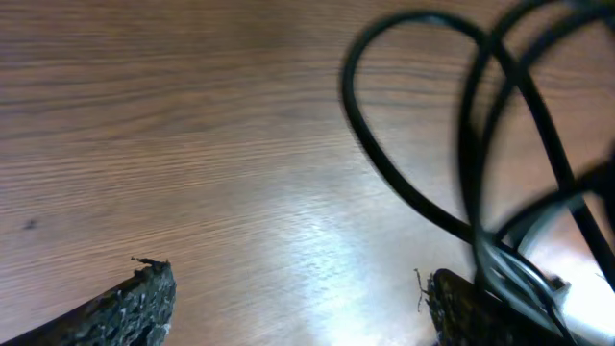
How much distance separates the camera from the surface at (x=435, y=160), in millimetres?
Looks like 267 mm.

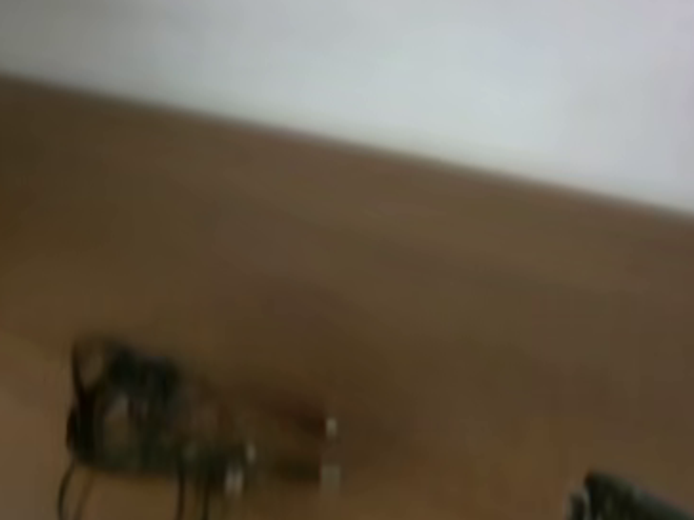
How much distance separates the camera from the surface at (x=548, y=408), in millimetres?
Looks like 468 mm.

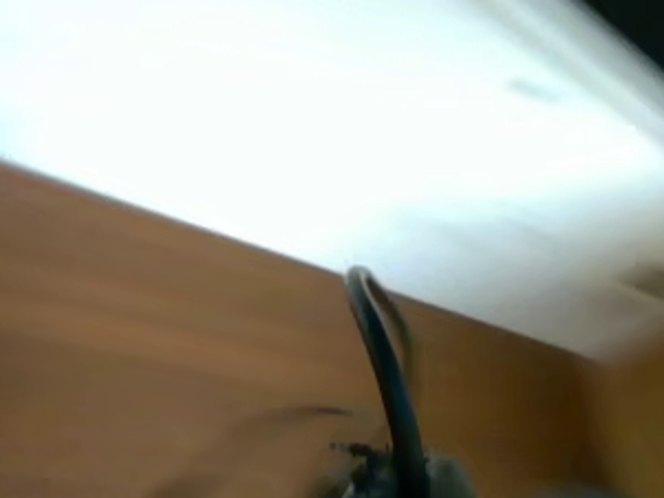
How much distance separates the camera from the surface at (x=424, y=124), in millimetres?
Looks like 614 mm.

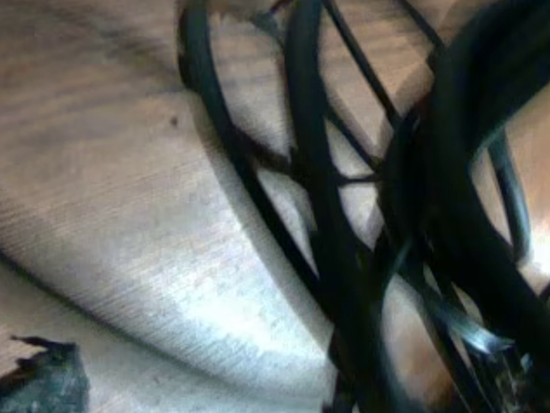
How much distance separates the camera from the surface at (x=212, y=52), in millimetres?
Looks like 243 mm.

